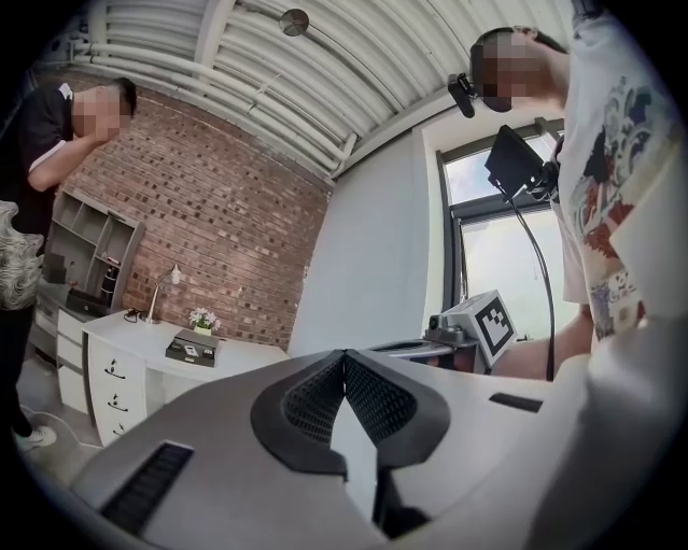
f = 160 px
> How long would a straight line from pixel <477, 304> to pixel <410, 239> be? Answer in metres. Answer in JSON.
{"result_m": 0.798}
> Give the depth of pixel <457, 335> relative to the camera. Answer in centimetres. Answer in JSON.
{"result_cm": 15.8}
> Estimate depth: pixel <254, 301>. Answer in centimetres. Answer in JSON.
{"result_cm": 122.3}
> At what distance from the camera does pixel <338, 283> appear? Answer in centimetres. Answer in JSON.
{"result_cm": 119.2}
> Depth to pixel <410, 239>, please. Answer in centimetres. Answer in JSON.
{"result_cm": 88.5}
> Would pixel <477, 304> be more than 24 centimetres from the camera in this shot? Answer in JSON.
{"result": false}
